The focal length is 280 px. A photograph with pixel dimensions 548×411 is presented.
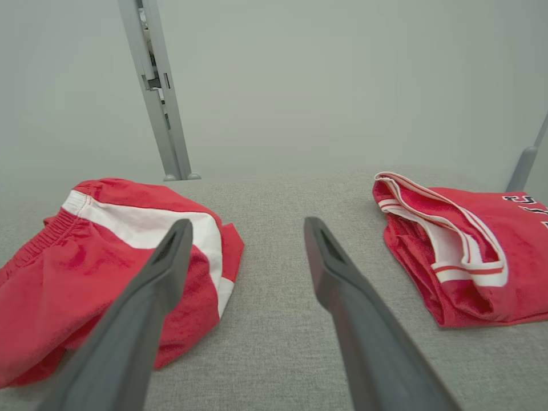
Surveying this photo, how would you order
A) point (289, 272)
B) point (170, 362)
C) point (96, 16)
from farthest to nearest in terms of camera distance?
1. point (96, 16)
2. point (289, 272)
3. point (170, 362)

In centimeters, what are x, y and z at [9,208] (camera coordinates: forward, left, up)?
(39.1, 41.9, -0.5)

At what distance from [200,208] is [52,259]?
115 mm

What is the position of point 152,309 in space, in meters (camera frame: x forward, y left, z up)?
(0.069, 0.031, -0.027)

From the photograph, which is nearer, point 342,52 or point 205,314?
point 205,314

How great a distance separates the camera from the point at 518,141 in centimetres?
83.1

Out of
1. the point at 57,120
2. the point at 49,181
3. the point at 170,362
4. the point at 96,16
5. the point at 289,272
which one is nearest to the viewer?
the point at 170,362

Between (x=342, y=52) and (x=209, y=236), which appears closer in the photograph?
(x=209, y=236)

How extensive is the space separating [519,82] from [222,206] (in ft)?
2.71

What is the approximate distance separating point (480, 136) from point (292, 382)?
871mm

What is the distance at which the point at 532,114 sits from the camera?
2.600 ft

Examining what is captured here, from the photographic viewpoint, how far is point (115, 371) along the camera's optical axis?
5.2cm

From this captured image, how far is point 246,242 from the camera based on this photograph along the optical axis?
303mm

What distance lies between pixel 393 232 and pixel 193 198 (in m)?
0.26

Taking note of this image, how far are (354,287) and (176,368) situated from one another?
0.17 m

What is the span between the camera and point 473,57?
27.63 inches

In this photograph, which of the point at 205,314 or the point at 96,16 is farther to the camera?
the point at 96,16

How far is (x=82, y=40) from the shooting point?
0.58 metres

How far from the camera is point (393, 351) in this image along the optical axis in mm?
66

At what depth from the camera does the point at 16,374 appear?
150 mm

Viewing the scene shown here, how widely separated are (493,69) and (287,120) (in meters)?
0.50

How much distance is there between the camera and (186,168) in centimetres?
77.4

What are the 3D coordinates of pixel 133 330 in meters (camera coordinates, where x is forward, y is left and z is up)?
(0.061, 0.032, -0.029)
